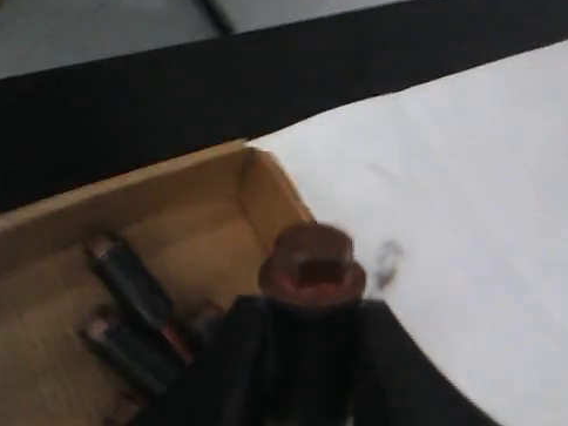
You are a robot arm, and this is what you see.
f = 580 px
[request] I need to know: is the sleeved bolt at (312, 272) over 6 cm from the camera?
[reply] Yes.
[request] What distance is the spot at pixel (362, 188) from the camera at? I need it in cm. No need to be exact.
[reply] 33 cm.
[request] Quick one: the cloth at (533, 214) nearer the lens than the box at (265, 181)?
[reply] No.
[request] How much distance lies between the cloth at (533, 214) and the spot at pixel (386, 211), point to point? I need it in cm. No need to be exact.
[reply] 11 cm.
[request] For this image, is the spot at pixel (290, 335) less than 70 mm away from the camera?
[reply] No.
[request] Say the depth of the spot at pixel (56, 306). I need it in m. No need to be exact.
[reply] 0.25 m.
